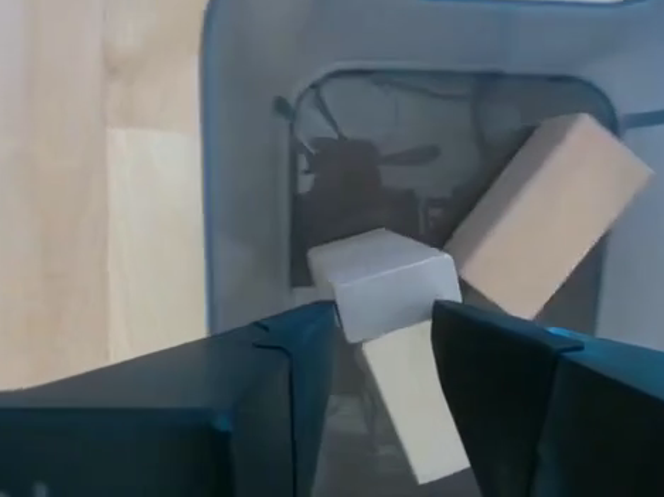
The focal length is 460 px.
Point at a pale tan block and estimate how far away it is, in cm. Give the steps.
Location: (574, 177)
Edge pixels: (479, 290), (611, 133)
Size in pixels = √((611 - 479)² + (290 - 133)²) = 205 px
Real size ≈ 6.2 cm
Depth = focal length × real size / size in pixels = 460 × 6.2 / 205 = 13.9 cm
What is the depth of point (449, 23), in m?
0.164
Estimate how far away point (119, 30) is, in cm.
15.9
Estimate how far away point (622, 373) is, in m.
0.053
